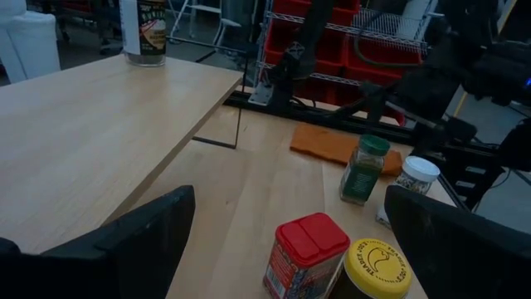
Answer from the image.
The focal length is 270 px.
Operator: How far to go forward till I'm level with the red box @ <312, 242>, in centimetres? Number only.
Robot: 10.6
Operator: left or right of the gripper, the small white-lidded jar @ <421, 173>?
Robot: right
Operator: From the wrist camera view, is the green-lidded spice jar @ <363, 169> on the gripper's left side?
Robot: No.
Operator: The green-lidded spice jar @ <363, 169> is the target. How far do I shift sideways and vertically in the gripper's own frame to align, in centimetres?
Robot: 13.3 to the right / 10.6 down
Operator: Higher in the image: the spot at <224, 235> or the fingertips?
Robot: The fingertips.
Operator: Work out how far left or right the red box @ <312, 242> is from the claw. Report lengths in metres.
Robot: 0.031 to the right
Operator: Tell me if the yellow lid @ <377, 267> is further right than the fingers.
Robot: Yes.
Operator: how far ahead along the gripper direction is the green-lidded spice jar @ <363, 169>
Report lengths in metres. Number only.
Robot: 0.272
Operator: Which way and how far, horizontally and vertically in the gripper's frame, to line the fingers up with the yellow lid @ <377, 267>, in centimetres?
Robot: 7.2 to the right / 9.4 down
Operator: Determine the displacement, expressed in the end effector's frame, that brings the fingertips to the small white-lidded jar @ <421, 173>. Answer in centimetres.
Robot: 18.7 to the right / 8.8 down / 21.9 forward
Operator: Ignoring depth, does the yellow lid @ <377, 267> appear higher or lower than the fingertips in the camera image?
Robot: Lower.
